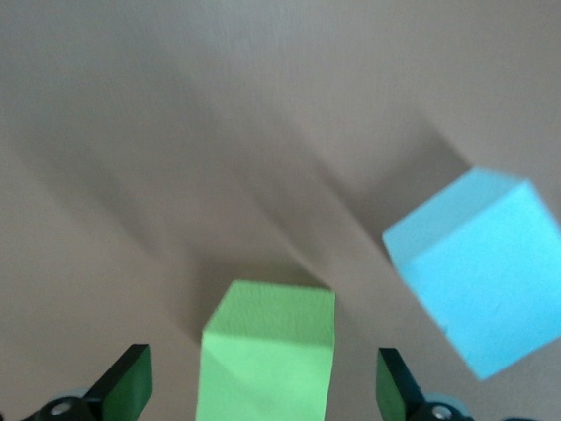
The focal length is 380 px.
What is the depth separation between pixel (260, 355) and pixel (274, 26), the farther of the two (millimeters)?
30 mm.
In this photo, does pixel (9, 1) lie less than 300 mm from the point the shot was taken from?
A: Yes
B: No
A
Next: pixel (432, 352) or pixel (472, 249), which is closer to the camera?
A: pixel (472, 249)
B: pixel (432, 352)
A
